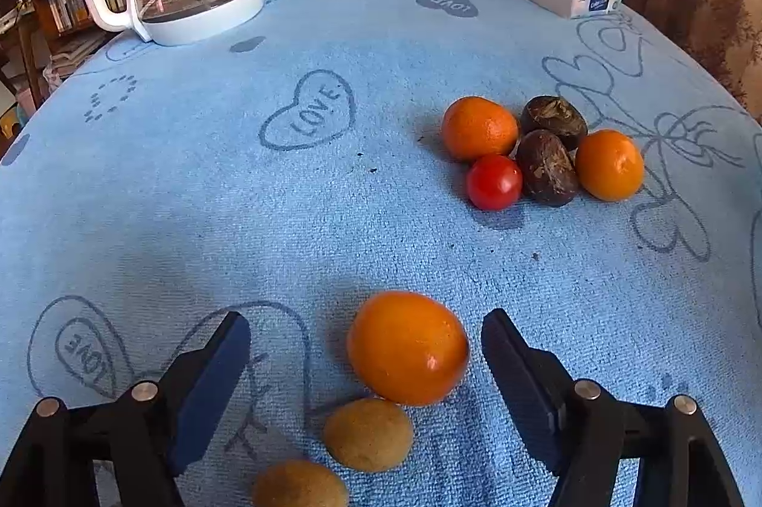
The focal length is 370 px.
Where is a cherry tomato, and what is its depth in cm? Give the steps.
Pixel: (495, 181)
Edge pixels: (494, 155), (494, 210)
Size in pixels = 210 - 155 = 55 px
Physical size ≈ 2.6 cm
Depth = focal length · physical size / size in pixels = 370 · 2.6 / 55 = 17.5 cm
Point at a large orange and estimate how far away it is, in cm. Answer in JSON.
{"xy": [407, 347], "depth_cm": 10.6}
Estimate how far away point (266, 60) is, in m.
0.27
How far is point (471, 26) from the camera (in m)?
0.31
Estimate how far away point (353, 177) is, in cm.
19.1
